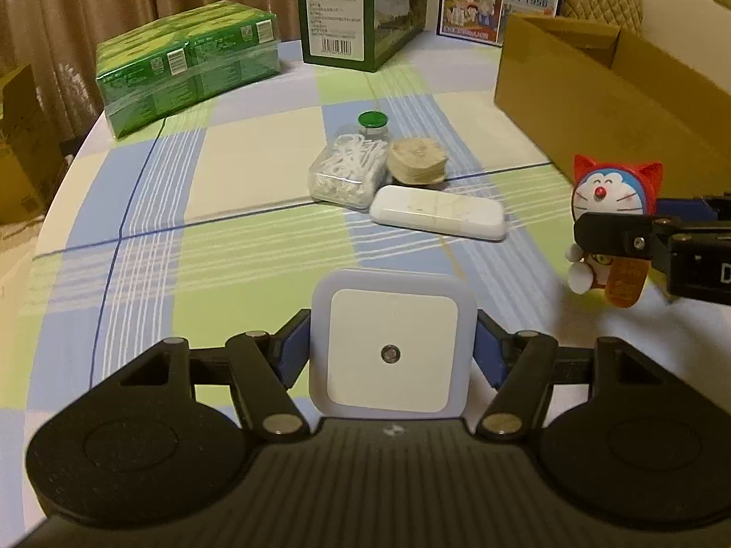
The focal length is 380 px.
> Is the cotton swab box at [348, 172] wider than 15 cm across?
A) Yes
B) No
B)
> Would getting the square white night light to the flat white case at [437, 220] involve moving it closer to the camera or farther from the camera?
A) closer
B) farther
B)
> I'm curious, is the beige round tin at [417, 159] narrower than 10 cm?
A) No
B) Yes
B)
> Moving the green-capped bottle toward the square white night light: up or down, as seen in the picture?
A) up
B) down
B)
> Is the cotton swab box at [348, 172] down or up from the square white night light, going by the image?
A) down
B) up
B)
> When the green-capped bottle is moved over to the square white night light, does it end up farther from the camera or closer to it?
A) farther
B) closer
B)
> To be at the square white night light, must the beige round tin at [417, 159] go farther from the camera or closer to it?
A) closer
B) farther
A)
